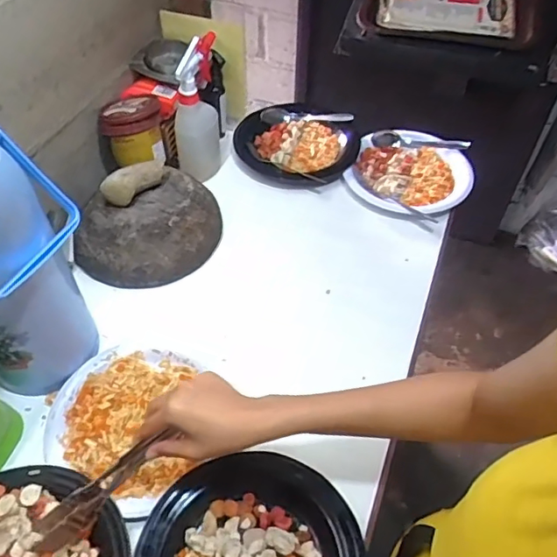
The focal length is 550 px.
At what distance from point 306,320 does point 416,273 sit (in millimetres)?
181

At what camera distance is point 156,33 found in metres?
0.921

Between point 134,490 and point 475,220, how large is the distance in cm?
162.7

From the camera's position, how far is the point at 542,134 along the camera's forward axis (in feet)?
5.402

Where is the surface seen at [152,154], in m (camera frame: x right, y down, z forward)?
(-0.201, -0.198, 0.877)

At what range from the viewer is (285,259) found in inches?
34.88

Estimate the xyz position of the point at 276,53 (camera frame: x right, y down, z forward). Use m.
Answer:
(-0.008, -0.792, 1.932)

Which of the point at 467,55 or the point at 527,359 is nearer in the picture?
the point at 527,359

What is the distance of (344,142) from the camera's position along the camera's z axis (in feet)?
3.227

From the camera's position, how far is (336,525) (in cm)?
56.6

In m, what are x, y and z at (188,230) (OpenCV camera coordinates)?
(-0.133, -0.071, 0.813)

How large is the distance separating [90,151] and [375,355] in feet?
1.808

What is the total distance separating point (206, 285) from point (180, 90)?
30.7 cm

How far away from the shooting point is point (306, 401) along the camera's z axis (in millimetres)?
510

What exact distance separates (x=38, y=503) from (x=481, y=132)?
1.499 metres

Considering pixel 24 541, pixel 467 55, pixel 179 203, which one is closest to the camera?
pixel 24 541

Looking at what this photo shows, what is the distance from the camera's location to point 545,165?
171.2 cm

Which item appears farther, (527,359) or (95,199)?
(95,199)

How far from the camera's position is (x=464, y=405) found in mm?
478

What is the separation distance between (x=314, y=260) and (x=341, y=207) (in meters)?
0.114

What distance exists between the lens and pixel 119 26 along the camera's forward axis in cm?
84.5

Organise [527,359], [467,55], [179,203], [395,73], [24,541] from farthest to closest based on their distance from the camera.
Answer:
[395,73] → [467,55] → [179,203] → [24,541] → [527,359]
